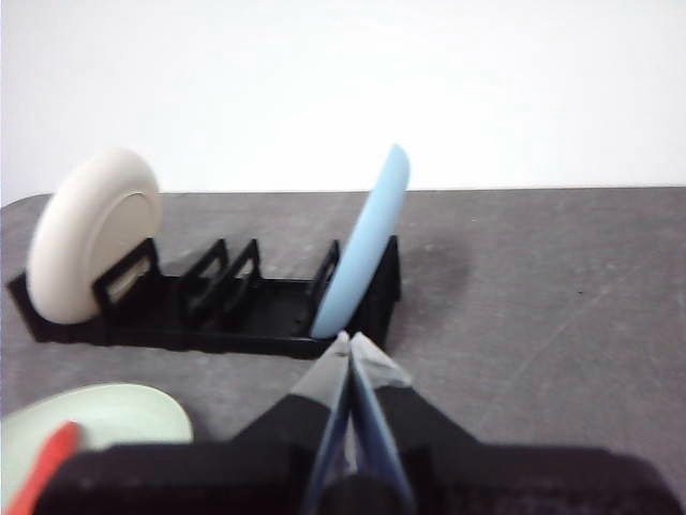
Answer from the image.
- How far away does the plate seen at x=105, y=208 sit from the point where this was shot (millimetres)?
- 470 millimeters from the camera.
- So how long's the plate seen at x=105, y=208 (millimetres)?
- Probably 177 millimeters.
